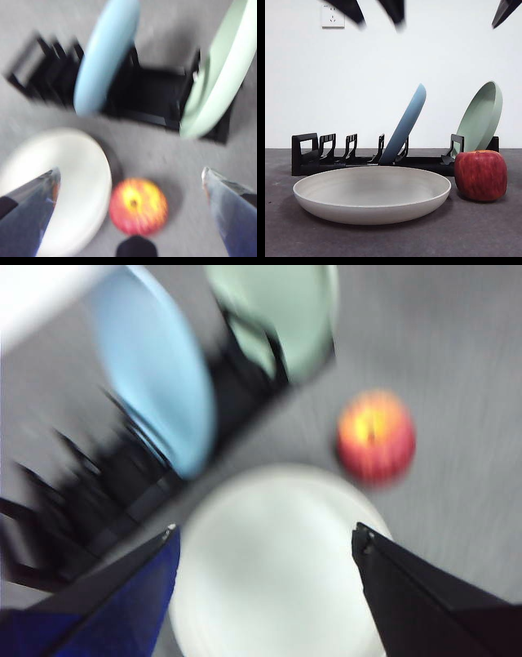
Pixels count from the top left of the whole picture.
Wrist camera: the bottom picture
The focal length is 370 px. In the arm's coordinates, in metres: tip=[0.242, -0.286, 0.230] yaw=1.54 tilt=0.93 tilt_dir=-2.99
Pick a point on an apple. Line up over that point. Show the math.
Apple: pixel (376, 437)
Where the gripper would land: (336, 634)
Gap right in the picture ≈ 0.058 m
Gap up in the picture ≈ 0.159 m
Picture right, in the arm's axes = (cos(yaw), sin(yaw)) = (cos(1.54), sin(1.54)) = (0.031, 1.000)
Picture up, in the arm's axes = (-sin(yaw), cos(yaw)) = (-1.000, 0.031)
Move = gap right × picture right + gap up × picture up = 0.058 × (0.031, 1.000) + 0.159 × (-1.000, 0.031) = (-0.157, 0.063) m
Target = tip + move = (0.242, -0.286) + (-0.157, 0.063) = (0.085, -0.223) m
Distance to move = √((-0.157)² + 0.063²) = 0.169 m
Lined up before moving (within 0.02 m)? 0.169 ≥ 0.02, so no
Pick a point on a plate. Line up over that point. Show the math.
Plate: pixel (277, 567)
Where the gripper would land: (336, 634)
Gap right in the picture ≈ -0.047 m
Gap up in the picture ≈ 0.057 m
Picture right, in the arm's axes = (cos(yaw), sin(yaw)) = (cos(1.54), sin(1.54)) = (0.031, 1.000)
Picture up, in the arm's axes = (-sin(yaw), cos(yaw)) = (-1.000, 0.031)
Move = gap right × picture right + gap up × picture up = -0.047 × (0.031, 1.000) + 0.057 × (-1.000, 0.031) = (-0.058, -0.045) m
Target = tip + move = (0.242, -0.286) + (-0.058, -0.045) = (0.184, -0.331) m
Distance to move = √((-0.058)² + (-0.045)²) = 0.073 m
Lined up before moving (within 0.02 m)? 0.073 ≥ 0.02, so no
